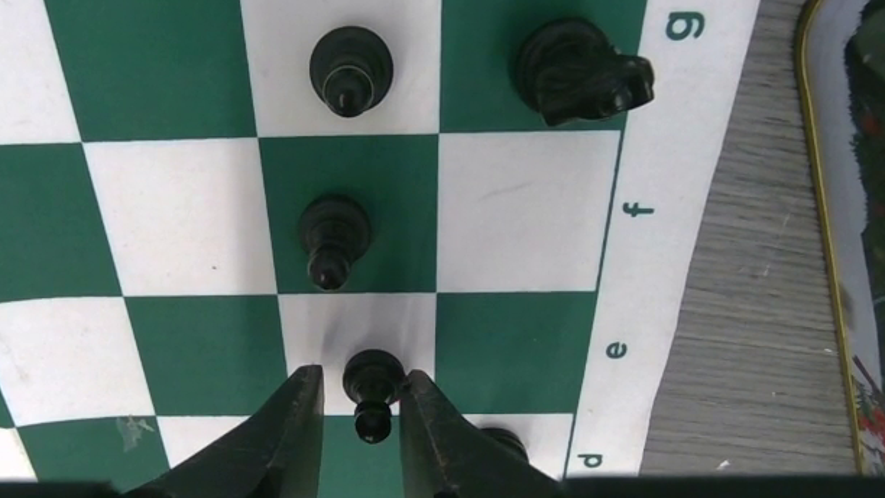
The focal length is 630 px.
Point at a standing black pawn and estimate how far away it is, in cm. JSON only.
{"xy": [370, 387], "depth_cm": 15.0}
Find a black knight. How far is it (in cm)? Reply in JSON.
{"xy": [577, 70], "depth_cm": 10.3}
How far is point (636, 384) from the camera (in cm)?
15.8
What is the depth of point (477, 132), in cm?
12.6
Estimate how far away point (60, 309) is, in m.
0.150
